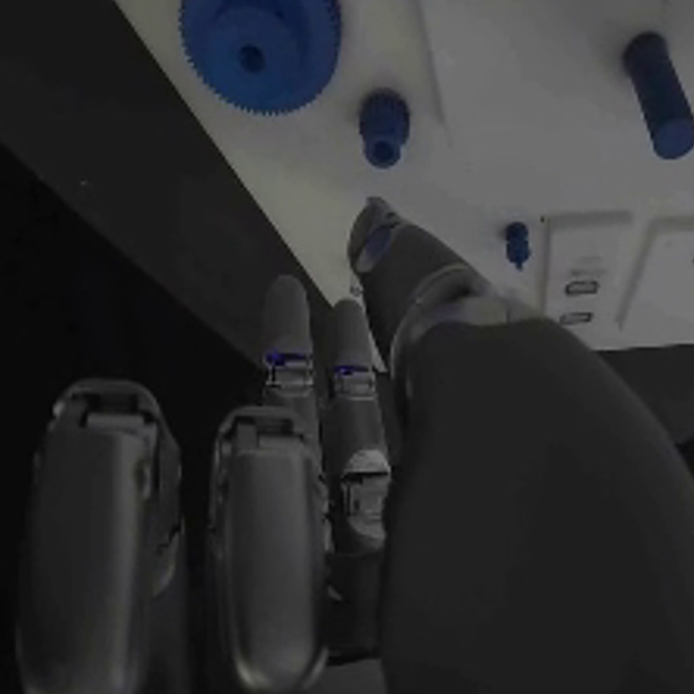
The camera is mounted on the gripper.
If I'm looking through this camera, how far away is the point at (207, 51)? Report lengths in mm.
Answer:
About 140 millimetres.
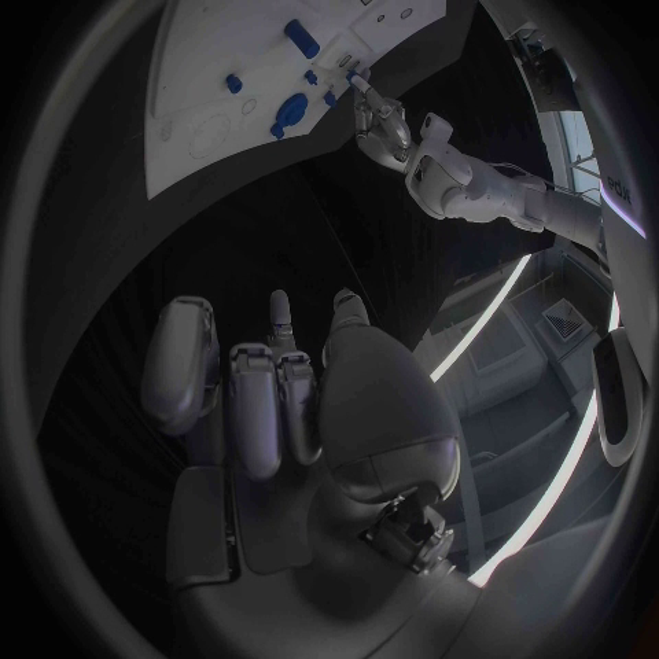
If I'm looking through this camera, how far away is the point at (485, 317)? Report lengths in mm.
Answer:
About 1432 millimetres.
